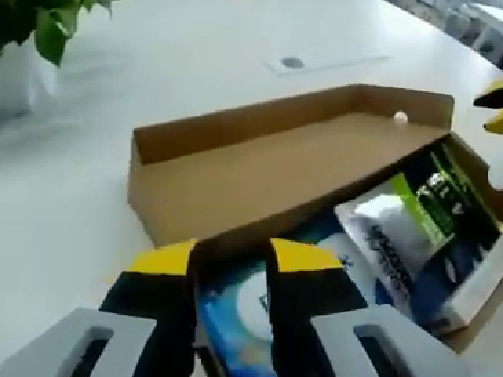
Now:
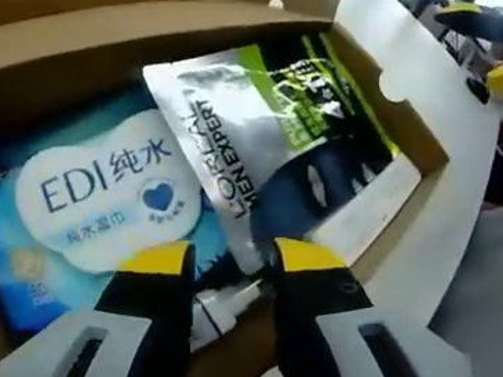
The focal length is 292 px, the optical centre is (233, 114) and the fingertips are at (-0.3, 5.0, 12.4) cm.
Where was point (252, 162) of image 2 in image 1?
[409, 262]
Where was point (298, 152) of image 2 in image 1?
[437, 248]
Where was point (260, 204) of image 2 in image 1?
[413, 290]
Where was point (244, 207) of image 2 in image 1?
[406, 295]
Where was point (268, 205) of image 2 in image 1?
[419, 289]
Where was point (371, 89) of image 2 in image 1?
[481, 182]
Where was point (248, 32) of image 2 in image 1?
[397, 164]
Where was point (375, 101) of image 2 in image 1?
[485, 192]
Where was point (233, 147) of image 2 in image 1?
[397, 254]
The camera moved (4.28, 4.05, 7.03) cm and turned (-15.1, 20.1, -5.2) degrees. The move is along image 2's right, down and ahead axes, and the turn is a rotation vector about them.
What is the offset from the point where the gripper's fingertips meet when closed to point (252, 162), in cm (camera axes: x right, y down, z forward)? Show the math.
Same point in image 1: (409, 262)
Lens distortion: too large to triangulate
Depth by eye ~ 15.0 cm
Right of the camera = (x - centre x) * depth / focal length = (252 - 233) * 15.0 / 292 = 1.0 cm
Down from the camera = (y - centre y) * depth / focal length = (162 - 114) * 15.0 / 292 = 2.5 cm
Offset = (right, down, depth) - fingertips = (1.0, 2.5, 15.0) - (-0.3, 5.0, 12.4) = (1.3, -2.5, 2.6) cm
Between the fingers? no
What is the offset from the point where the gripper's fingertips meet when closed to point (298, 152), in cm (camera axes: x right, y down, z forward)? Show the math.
Same point in image 1: (437, 248)
Lens distortion: too large to triangulate
Depth by eye ~ 16.5 cm
Right of the camera = (x - centre x) * depth / focal length = (298 - 233) * 16.5 / 292 = 3.7 cm
Down from the camera = (y - centre y) * depth / focal length = (152 - 114) * 16.5 / 292 = 2.1 cm
Offset = (right, down, depth) - fingertips = (3.7, 2.1, 16.5) - (-0.3, 5.0, 12.4) = (4.0, -2.9, 4.1) cm
Between the fingers? no
